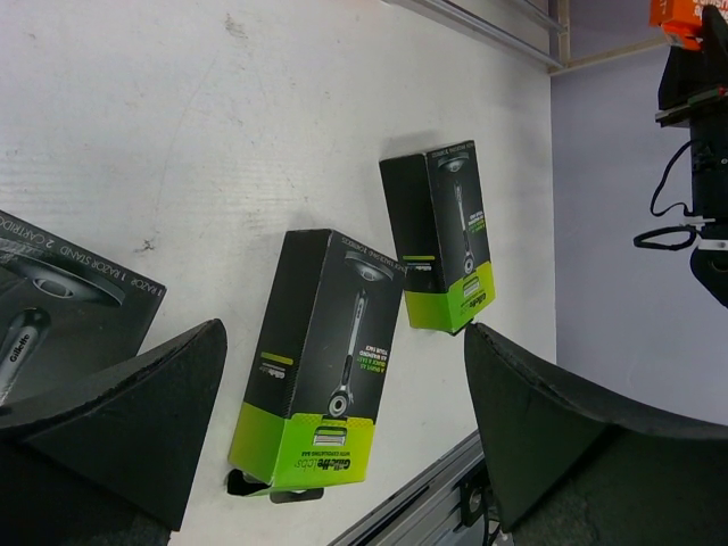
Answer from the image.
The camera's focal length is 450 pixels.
is the surface at 572,447 further away than 3 cm from cam
Write 1 for yes and 0 for no.
=> 1
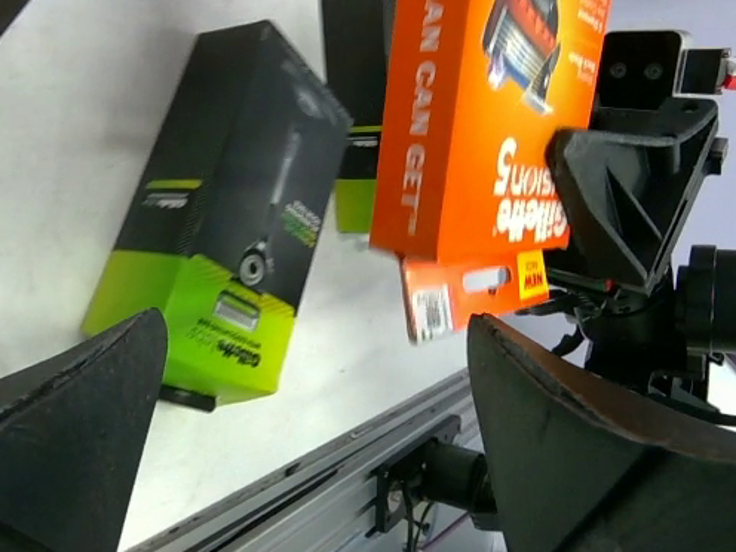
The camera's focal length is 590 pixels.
is the surface at 376,373 further away than 20 cm from cam
Write 1 for yes and 0 for no.
=> 1
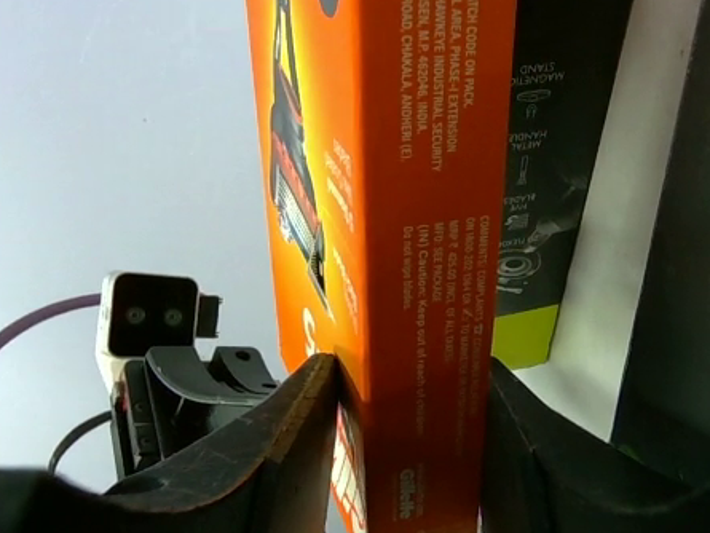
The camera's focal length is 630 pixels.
is the surface at 415,519 further away than 10 cm from cam
Write 1 for yes and 0 for no.
=> 1
